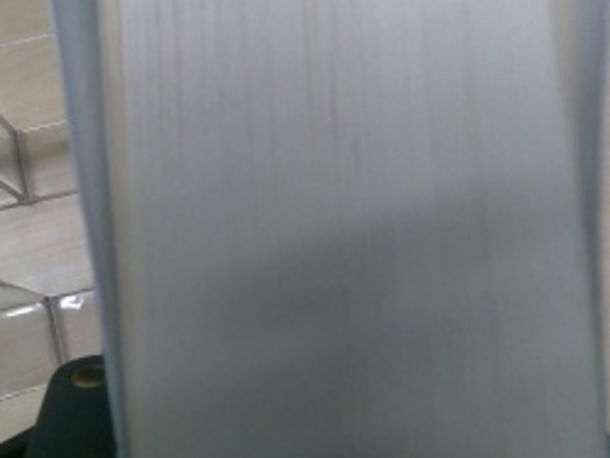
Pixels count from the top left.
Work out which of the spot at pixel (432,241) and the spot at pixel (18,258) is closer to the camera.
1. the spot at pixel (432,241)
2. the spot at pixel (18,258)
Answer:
1
